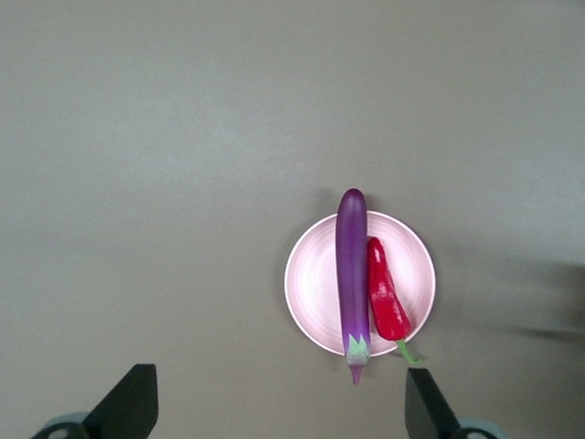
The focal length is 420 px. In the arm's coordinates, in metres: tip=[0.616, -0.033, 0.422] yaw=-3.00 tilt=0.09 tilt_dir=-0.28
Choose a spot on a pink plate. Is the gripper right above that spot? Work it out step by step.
Pink plate: at (311, 268)
Where the gripper would land: (327, 262)
Gap right in the picture ~ -0.023 m
Gap up in the picture ~ -0.008 m
Picture right, in the arm's axes = (cos(yaw), sin(yaw)) = (cos(-3.00), sin(-3.00)) = (-0.990, -0.141)
Picture up, in the arm's axes = (-sin(yaw), cos(yaw)) = (0.141, -0.990)
Move = gap right * picture right + gap up * picture up = -0.023 * (-0.990, -0.141) + (-0.008) * (0.141, -0.990) = (0.022, 0.011) m
Target = tip + move = (0.616, -0.033) + (0.022, 0.011) = (0.638, -0.022) m
Length of the move = sqrt(0.022**2 + 0.011**2) = 0.025 m
Lined up (within 0.02 m)? 0.025 >= 0.02, so no
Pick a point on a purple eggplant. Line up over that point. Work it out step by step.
Purple eggplant: at (352, 217)
Where the gripper would land: (327, 262)
Gap right in the picture ~ 0.033 m
Gap up in the picture ~ 0.062 m
Picture right, in the arm's axes = (cos(yaw), sin(yaw)) = (cos(-3.00), sin(-3.00)) = (-0.990, -0.141)
Picture up, in the arm's axes = (-sin(yaw), cos(yaw)) = (0.141, -0.990)
Move = gap right * picture right + gap up * picture up = 0.033 * (-0.990, -0.141) + 0.062 * (0.141, -0.990) = (-0.024, -0.066) m
Target = tip + move = (0.616, -0.033) + (-0.024, -0.066) = (0.592, -0.099) m
Length of the move = sqrt((-0.024)**2 + (-0.066)**2) = 0.070 m
Lined up before the move (within 0.02 m)? 0.070 >= 0.02, so no
